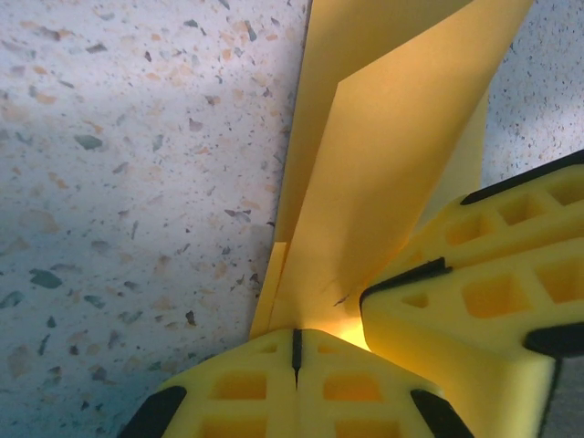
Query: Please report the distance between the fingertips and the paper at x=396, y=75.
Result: 2.8 inches from the fingertips.
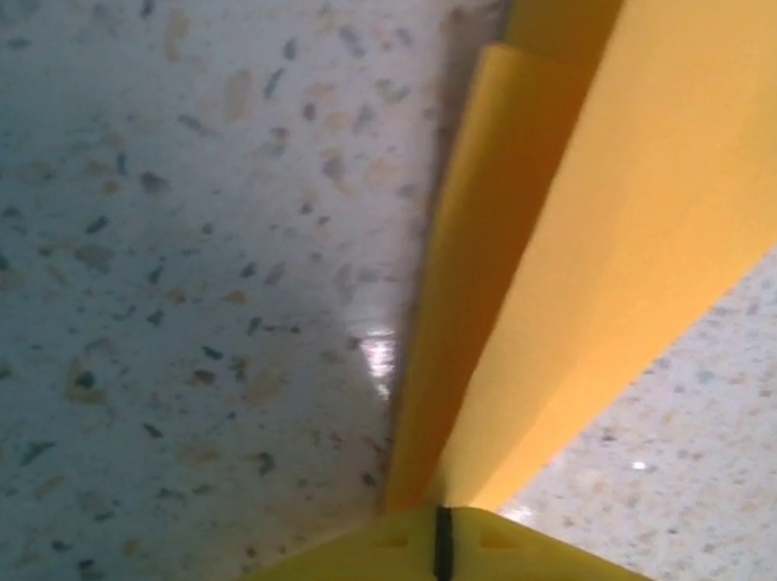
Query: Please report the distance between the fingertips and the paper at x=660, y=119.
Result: 2.8 inches from the fingertips.
